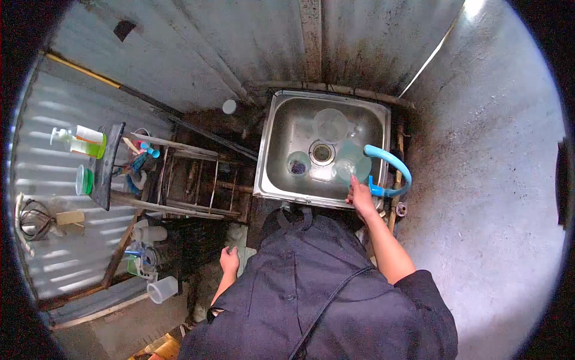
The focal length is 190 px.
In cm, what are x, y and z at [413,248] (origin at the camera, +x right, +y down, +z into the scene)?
(40.4, 20.9, 47.1)

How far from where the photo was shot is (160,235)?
86.3 cm

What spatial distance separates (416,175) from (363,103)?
0.351 meters

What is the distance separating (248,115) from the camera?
1.103m

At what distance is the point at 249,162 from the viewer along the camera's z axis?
128.2cm

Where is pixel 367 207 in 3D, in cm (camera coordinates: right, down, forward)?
(21.3, 6.4, 46.6)

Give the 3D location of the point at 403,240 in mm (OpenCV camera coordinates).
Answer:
(417, 207, 554)

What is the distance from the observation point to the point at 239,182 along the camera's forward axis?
1.297 meters

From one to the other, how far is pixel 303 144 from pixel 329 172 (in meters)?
0.161

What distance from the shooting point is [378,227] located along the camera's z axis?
42.6 cm

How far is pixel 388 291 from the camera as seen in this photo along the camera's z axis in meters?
0.213

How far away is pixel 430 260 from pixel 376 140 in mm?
504

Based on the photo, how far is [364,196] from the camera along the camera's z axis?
1.601 feet

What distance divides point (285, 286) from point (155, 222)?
101.8cm

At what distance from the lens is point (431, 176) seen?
1.434 ft

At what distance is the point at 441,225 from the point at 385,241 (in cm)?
16.7

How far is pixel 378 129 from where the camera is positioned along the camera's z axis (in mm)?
670

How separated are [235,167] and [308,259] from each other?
3.526 ft
